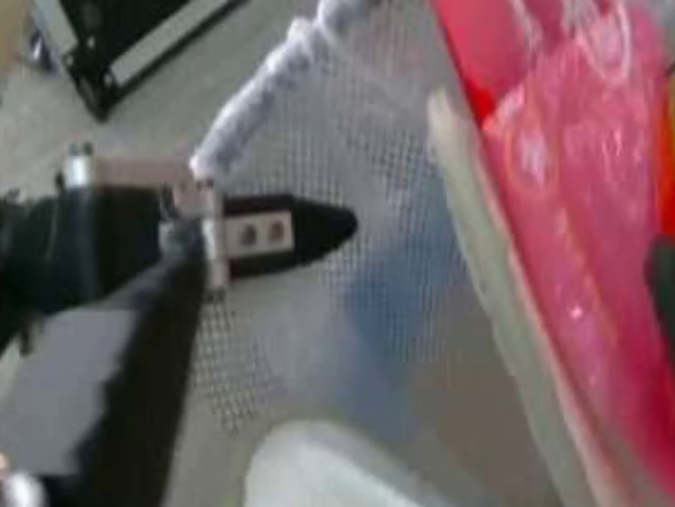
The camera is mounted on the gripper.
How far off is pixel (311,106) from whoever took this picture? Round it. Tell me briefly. I'd say 23 centimetres.
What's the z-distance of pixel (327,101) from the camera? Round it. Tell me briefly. That's 23 centimetres.
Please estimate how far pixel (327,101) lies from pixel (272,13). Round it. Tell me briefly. They're about 107 centimetres apart.
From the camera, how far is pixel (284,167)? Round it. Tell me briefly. I'd say 22 centimetres.
